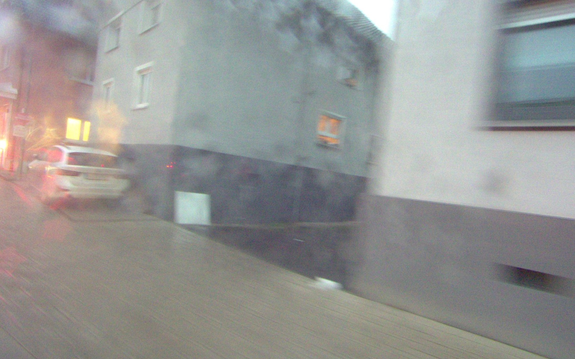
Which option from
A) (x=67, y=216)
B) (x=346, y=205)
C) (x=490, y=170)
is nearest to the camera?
(x=490, y=170)

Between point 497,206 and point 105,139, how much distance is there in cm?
1241

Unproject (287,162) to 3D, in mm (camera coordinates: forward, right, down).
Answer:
(11337, -15, -548)

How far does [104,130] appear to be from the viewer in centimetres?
1239

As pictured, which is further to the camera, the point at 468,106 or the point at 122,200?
the point at 122,200

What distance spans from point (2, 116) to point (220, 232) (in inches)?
658

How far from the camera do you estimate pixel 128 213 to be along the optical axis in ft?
28.2

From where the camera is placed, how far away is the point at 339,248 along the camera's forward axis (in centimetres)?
779

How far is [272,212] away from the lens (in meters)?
10.8

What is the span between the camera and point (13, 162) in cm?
1609

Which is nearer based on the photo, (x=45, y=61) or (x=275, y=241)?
(x=275, y=241)

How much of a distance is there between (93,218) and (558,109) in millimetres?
8439

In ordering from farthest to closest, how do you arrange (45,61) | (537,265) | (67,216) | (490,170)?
(45,61) → (67,216) → (490,170) → (537,265)

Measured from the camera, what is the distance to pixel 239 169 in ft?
32.4

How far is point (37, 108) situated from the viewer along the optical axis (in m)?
16.7

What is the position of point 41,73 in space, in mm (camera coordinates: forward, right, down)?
(16725, -12163, -5040)

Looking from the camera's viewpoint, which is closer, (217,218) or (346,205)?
(217,218)

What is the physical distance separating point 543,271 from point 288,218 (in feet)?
27.7

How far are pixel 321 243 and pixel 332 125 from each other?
622cm

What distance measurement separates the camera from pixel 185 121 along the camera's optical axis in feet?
28.6

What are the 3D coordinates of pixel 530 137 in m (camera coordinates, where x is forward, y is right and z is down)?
(3.41, 2.46, -0.41)

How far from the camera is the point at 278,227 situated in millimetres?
10516

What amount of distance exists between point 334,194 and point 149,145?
22.7 ft
